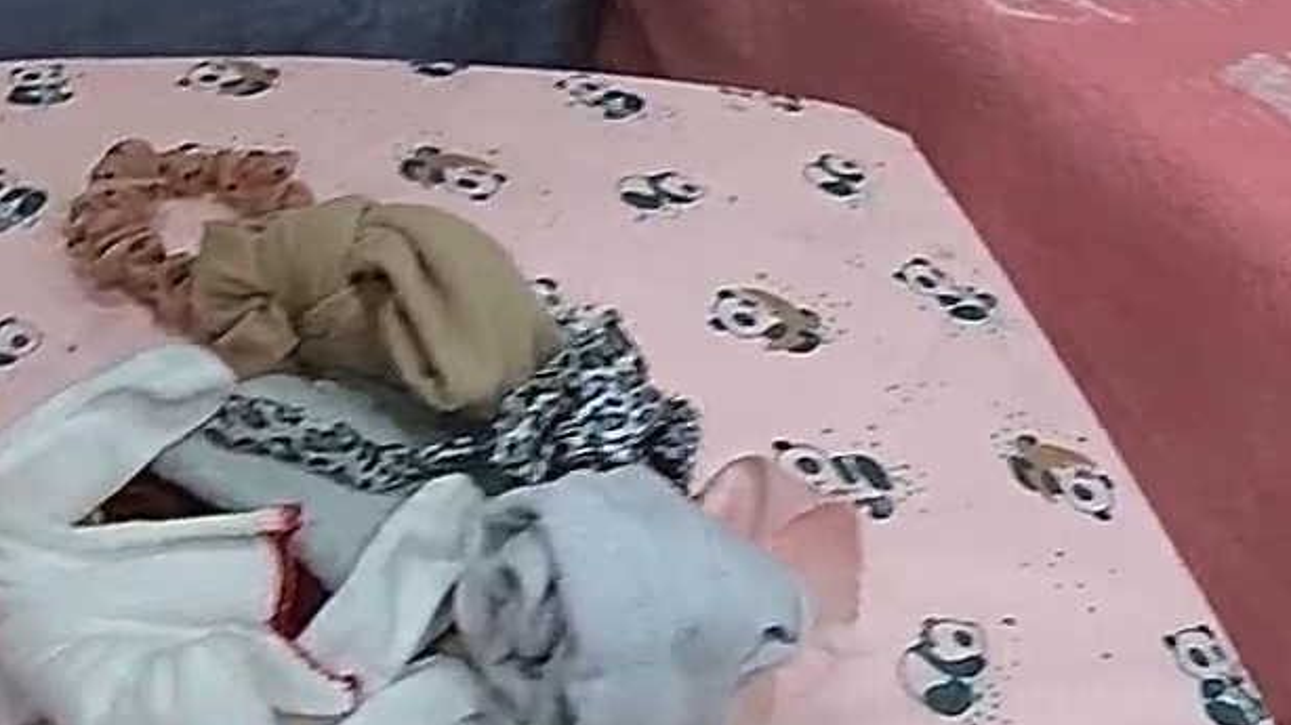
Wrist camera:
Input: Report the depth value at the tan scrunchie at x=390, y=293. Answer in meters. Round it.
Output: Somewhere near 0.29 meters.
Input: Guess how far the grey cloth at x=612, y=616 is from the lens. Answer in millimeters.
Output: About 234 millimeters.
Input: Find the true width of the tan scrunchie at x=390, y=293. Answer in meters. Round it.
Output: About 0.04 meters, judging by the image.
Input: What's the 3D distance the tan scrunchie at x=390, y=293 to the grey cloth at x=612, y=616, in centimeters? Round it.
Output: Best guess: 10 centimeters.
